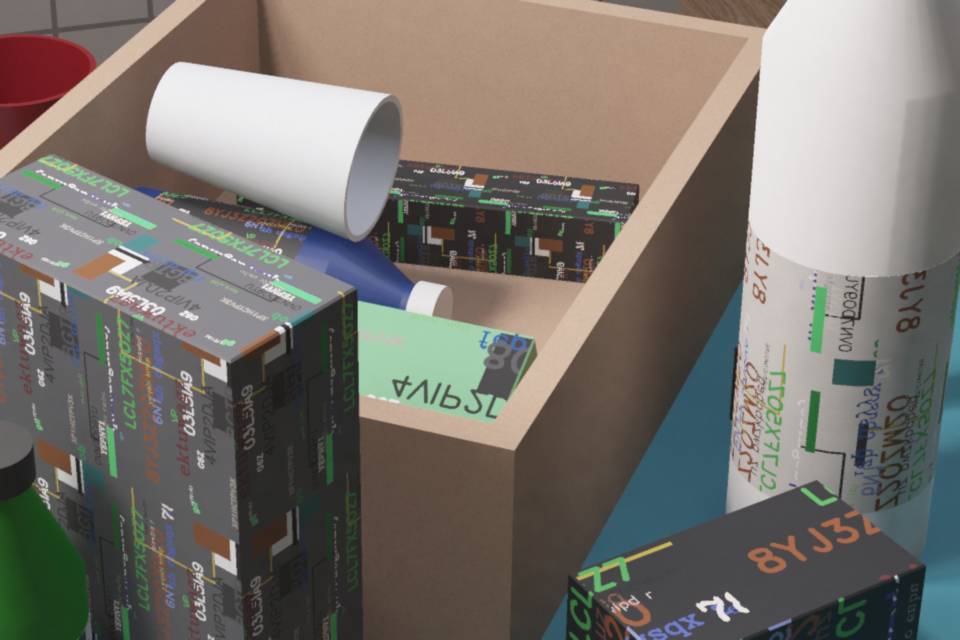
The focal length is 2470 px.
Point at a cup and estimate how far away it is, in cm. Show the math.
Position in the image: (280, 142)
Opposite edges: (159, 83), (394, 176)
Span in the image = sqrt((394 - 159)^2 + (176 - 83)^2) = 253 px
Real span: about 12.0 cm
Distance = focal length * real span / span in the image = 2470 * 12.0 / 253 = 117.2 cm
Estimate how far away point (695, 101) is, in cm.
126.7
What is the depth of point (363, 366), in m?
1.040
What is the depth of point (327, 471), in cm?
83.5
